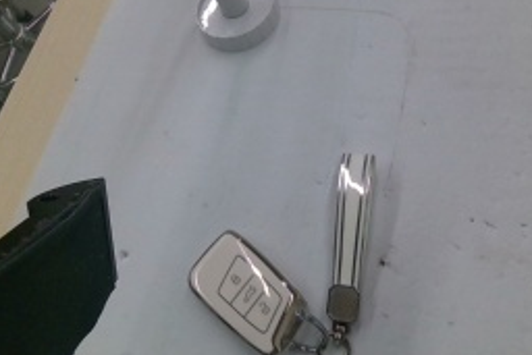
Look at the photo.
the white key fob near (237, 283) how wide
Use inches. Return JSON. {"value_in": 1.4}
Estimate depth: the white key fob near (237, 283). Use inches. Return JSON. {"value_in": 9.1}
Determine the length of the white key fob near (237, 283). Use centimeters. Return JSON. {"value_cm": 6.5}
